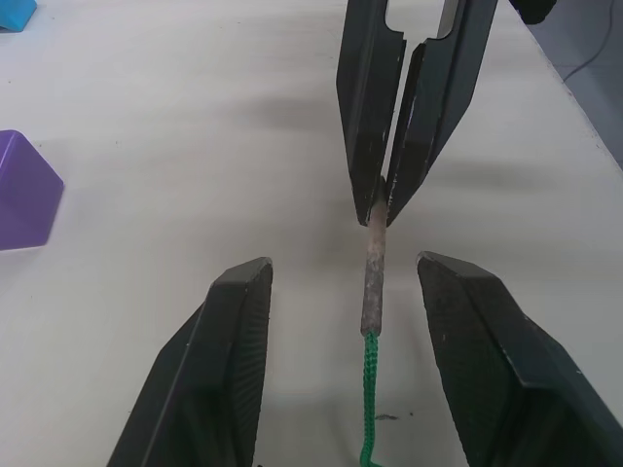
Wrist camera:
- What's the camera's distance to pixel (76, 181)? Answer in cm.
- About 15.1 centimeters.
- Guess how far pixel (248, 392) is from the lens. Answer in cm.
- About 7.0 centimeters.
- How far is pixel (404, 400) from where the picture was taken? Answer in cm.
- About 9.8 centimeters.
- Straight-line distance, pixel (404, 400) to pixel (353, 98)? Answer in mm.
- About 77 millimeters.
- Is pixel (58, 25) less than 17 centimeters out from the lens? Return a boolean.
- False
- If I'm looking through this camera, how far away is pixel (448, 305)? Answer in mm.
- About 79 millimeters.
